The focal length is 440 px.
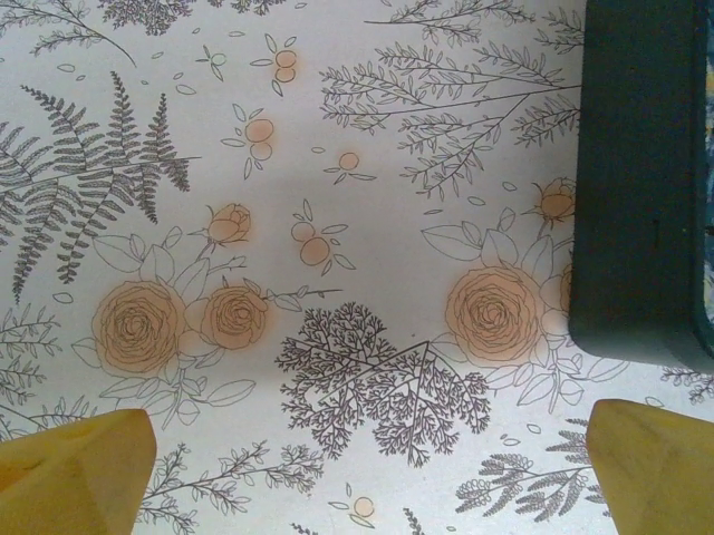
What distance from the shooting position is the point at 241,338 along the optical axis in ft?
0.586

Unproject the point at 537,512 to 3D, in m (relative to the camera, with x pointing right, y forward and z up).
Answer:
(0.067, 0.162, -0.092)

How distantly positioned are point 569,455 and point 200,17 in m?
0.251

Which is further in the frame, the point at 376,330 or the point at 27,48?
the point at 27,48

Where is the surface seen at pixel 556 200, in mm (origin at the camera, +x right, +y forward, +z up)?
(83, 183, 29)

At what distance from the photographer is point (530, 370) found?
172 millimetres

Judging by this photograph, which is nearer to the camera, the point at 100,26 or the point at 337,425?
the point at 337,425

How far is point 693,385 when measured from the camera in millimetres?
168

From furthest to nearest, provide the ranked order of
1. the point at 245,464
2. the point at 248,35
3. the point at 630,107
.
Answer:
1. the point at 248,35
2. the point at 245,464
3. the point at 630,107

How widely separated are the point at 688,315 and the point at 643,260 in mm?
27

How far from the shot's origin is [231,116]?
0.196 metres

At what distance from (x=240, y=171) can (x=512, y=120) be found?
0.122 meters

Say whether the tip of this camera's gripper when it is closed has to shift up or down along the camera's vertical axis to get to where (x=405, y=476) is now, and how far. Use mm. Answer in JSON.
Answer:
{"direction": "down", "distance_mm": 46}

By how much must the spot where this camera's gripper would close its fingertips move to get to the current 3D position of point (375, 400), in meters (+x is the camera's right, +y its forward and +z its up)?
(0.004, 0.078, -0.018)

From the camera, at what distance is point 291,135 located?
193 mm

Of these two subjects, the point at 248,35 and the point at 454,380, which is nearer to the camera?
the point at 454,380

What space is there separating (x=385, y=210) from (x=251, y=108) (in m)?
0.077

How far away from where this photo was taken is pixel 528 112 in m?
0.191

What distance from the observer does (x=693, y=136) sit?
10.9 centimetres

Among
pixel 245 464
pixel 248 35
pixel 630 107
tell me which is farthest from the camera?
pixel 248 35

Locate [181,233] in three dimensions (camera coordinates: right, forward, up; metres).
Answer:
(-0.078, 0.187, 0.015)

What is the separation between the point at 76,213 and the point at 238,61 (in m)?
0.100

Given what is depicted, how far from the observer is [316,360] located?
0.176 metres

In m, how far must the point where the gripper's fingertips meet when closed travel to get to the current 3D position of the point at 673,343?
0.081

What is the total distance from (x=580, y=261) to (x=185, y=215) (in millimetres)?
165

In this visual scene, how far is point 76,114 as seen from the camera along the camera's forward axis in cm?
20.0

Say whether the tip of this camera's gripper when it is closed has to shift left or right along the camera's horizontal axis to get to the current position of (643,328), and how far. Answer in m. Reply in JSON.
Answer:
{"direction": "right", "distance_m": 0.078}
